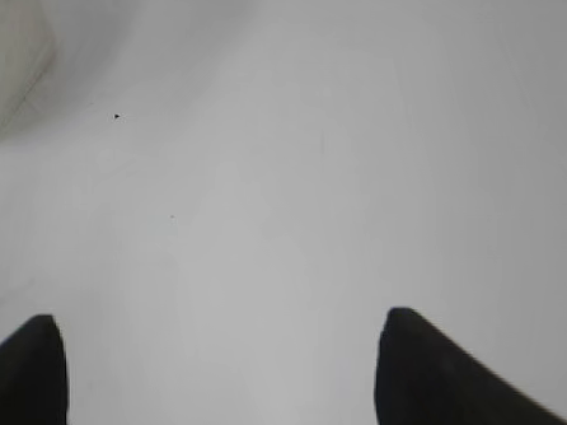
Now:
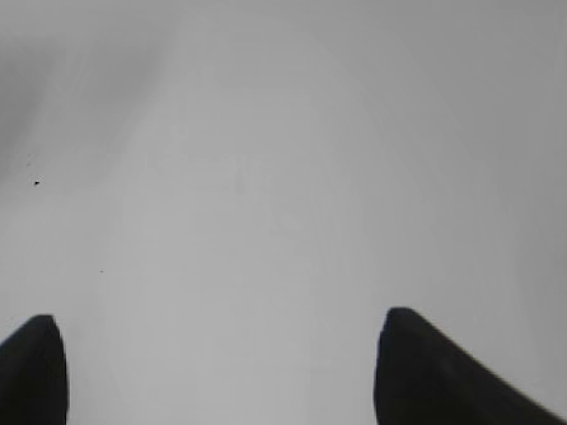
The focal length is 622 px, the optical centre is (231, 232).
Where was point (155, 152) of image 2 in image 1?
[240, 97]
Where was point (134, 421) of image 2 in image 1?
[188, 374]
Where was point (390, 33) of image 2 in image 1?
out of view
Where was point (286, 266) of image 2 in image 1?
[363, 237]
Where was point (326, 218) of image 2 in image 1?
[412, 190]
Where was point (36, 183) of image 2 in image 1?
[115, 117]
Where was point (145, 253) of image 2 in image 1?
[218, 204]
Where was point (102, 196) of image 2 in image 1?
[181, 138]
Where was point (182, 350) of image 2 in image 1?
[244, 309]
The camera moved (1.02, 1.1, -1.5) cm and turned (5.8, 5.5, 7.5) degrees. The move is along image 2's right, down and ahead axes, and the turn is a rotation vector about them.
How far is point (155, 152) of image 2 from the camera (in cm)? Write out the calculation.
Match in image 1: (240, 97)
Lens distortion: small
With the camera's turn undone = (240, 97) rotated by (-5.8, -5.5, -7.5) degrees = (167, 165)
Shift in y = 165 - 152 = 13 px
Pixels from centre = 165 - 232 = -67 px
Depth = (focal length × move down - pixels from centre × move ahead) / shift = (622 × 1.1 - (-67) × (-1.5)) / 13 = (684.2 - 100.5) / 13 = 583.7 / 13 = 44.9 cm
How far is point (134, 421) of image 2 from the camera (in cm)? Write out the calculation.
Match in image 1: (188, 374)
Lens distortion: small
With the camera's turn undone = (188, 374) rotated by (-5.8, -5.5, -7.5) degrees = (149, 452)
Shift in y = 452 - 421 = 31 px
Pixels from centre = 452 - 232 = 220 px
Depth = (focal length × move down - pixels from centre × move ahead) / shift = (622 × 1.1 - 220 × (-1.5)) / 31 = (684.2 - (-330)) / 31 = 1014.2 / 31 = 32.7 cm
